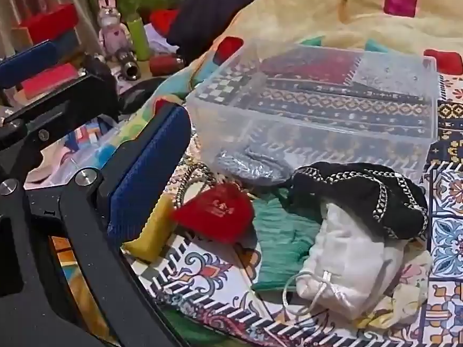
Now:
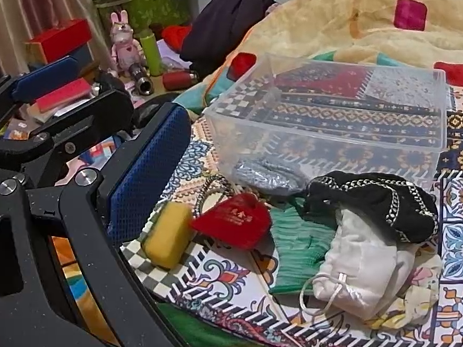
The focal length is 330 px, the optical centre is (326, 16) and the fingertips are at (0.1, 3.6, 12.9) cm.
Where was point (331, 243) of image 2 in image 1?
[315, 237]
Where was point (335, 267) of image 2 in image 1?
[319, 264]
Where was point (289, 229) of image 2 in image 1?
[273, 222]
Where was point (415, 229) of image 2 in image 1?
[404, 225]
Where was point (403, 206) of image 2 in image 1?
[391, 200]
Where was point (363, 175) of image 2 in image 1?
[350, 166]
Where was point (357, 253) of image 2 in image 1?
[343, 250]
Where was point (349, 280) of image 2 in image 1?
[334, 279]
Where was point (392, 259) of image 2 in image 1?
[379, 256]
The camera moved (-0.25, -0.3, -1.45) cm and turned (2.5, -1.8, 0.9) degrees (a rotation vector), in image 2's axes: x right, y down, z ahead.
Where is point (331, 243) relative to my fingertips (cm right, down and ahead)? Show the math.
Same point in image 1: (315, 237)
Lens distortion: too large to triangulate
Depth by eye: about 22.3 cm
Right of the camera: about 0.3 cm
Down from the camera: about 18.6 cm
Offset = (right, down, depth) - fingertips = (0.3, 18.6, 22.3) - (0.1, 3.6, 12.9) = (0.2, 15.0, 9.4) cm
Between the fingers? no
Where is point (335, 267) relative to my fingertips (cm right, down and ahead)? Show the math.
Same point in image 1: (319, 264)
Lens distortion: too large to triangulate
Depth by eye: about 18.1 cm
Right of the camera: about 0.6 cm
Down from the camera: about 17.5 cm
Offset = (right, down, depth) - fingertips = (0.6, 17.5, 18.1) - (0.1, 3.6, 12.9) = (0.5, 13.9, 5.2) cm
Between the fingers? no
